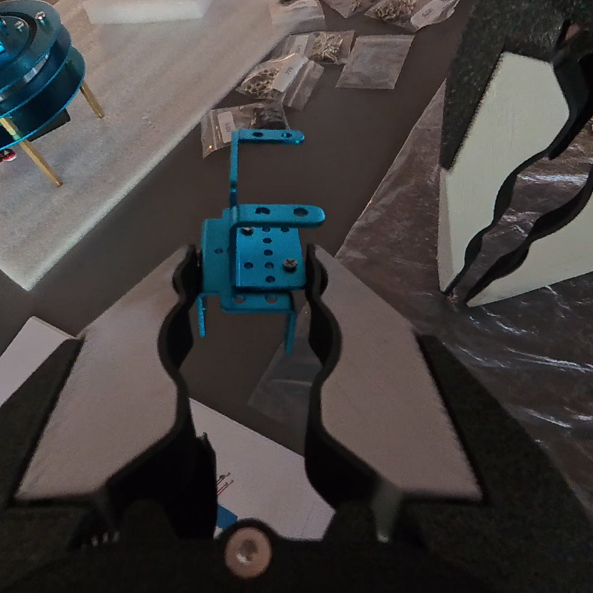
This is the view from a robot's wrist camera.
[request] What depth does the camera see pixel <557, 116> at (inches)?
[reply] 5.0 inches.
[request] Camera-wise, pixel <254, 407> or pixel <13, 3>, which is closer?
[reply] Pixel <254, 407>.
[request] Depth to pixel <261, 321>, please. (Unit: inches)
[reply] 8.2 inches.
[request] Between pixel <42, 194> and pixel <191, 503>, which is further from where the shot was taken?
[reply] Pixel <42, 194>.
